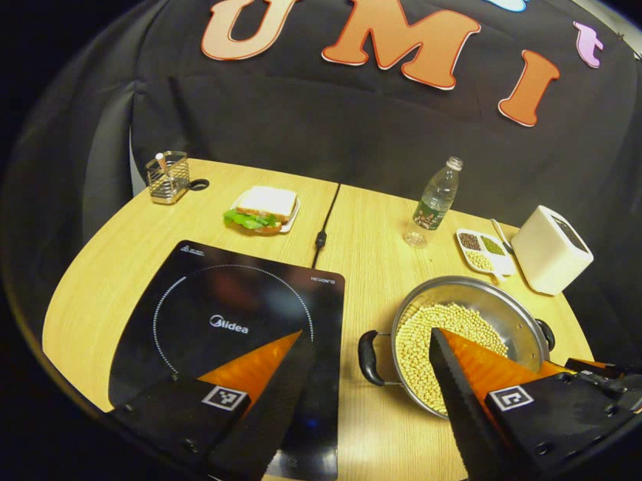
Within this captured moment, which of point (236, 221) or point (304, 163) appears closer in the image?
point (236, 221)

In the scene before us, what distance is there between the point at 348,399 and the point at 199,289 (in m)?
0.25

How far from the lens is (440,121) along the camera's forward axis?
493mm

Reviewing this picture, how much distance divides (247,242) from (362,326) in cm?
26.9

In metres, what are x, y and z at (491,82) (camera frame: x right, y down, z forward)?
(0.388, -0.439, 0.368)

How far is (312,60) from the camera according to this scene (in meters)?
0.48

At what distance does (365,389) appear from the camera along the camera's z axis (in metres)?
0.26

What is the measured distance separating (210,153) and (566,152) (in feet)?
3.72

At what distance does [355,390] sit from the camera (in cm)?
25.8

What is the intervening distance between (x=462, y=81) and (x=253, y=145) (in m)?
0.63

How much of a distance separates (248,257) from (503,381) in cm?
35.4

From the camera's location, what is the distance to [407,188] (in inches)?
26.27

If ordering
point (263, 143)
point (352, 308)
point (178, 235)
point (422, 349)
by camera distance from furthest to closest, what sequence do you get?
point (263, 143)
point (178, 235)
point (352, 308)
point (422, 349)

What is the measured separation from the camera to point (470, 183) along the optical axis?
1.930ft

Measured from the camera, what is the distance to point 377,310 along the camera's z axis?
370 millimetres

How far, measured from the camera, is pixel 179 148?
2.528 ft

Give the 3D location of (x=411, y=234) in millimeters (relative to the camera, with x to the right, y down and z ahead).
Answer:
(198, -14, 516)

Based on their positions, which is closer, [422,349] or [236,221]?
[422,349]

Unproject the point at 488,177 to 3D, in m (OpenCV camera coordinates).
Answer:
(0.462, -0.199, 0.553)

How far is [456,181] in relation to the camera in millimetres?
421

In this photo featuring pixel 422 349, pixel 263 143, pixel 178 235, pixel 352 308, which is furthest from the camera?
pixel 263 143

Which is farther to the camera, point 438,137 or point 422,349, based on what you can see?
point 438,137

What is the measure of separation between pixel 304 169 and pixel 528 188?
0.69 metres
